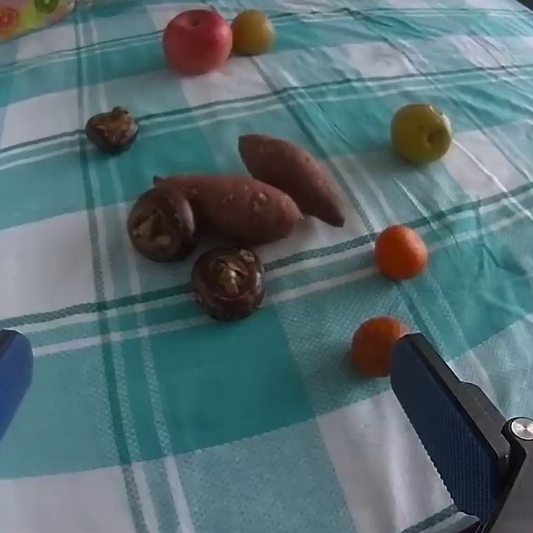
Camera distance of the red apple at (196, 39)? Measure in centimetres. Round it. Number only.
38
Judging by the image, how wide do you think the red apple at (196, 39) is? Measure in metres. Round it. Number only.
0.07
